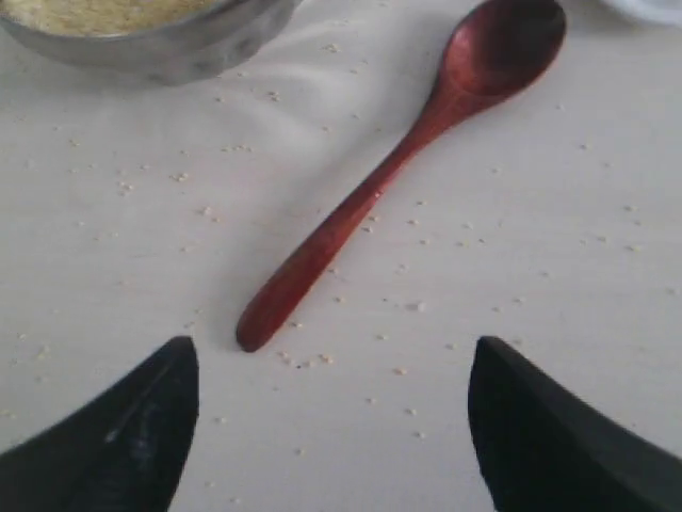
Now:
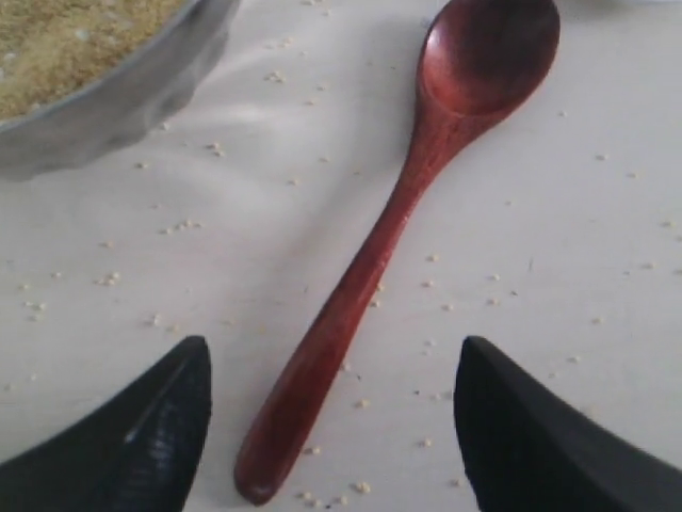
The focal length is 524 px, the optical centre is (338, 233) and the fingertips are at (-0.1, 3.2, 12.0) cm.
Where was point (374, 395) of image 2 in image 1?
[351, 295]
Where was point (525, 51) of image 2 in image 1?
[531, 49]
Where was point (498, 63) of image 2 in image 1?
[507, 56]
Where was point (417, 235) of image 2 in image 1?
[411, 182]
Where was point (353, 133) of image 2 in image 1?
[382, 99]
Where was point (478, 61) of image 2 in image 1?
[493, 53]
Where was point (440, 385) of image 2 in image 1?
[405, 299]
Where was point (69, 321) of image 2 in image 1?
[147, 201]
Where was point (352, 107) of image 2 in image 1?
[386, 79]
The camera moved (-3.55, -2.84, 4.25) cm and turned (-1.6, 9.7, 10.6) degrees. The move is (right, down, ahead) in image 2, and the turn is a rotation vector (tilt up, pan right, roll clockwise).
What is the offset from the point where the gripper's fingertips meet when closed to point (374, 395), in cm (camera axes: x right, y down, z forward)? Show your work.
In image 1: (351, 295)
Lens distortion: small
With the camera's turn undone = (351, 295) rotated by (1.6, -9.7, -10.6) degrees = (272, 285)
Disparity in y = 285 − 395 = -110 px
Pixels from centre = 285 − 233 = 52 px
Depth = (focal length × move down − pixels from centre × move ahead) ÷ disparity = (524 × (-2.84) − 52 × 4.25) ÷ (-110) = (-1488.16 − 221) ÷ (-110) = -1709.16 ÷ (-110) = 15.5 cm
Right of the camera = (x − centre x) × depth ÷ focal length = (374 − 338) × 15.5 ÷ 524 = 1.1 cm
Down from the camera = (y − centre y) × depth ÷ focal length = (395 − 233) × 15.5 ÷ 524 = 4.8 cm
From the fingertips = (right, down, depth) − fingertips = (1.1, 4.8, 15.5) − (-0.1, 3.2, 12.0) = (1.2, 1.6, 3.5) cm
If I closed now, would that point be between the fingertips? no
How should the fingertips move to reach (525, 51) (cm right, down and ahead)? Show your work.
In image 1: (531, 49)
Lens distortion: small
With the camera's turn undone = (531, 49) rotated by (1.6, -9.7, -10.6) degrees = (401, 17)
Disparity in x = 401 − 525 = -124 px
Pixels from centre = 401 − 338 = 63 px
Depth = (focal length × move right − pixels from centre × move ahead) ÷ disparity = (524 × (-3.55) − 63 × 4.25) ÷ (-124) = (-1860.2 − 267.75) ÷ (-124) = -2127.95 ÷ (-124) = 17.2 cm
Right of the camera = (x − centre x) × depth ÷ focal length = (525 − 338) × 17.2 ÷ 524 = 6.1 cm
Down from the camera = (y − centre y) × depth ÷ focal length = (51 − 233) × 17.2 ÷ 524 = -6.0 cm
From the fingertips = (right, down, depth) − fingertips = (6.1, -6.0, 17.2) − (-0.1, 3.2, 12.0) = (6.2, -9.2, 5.2) cm
If I closed now, would that point be between the fingertips? no
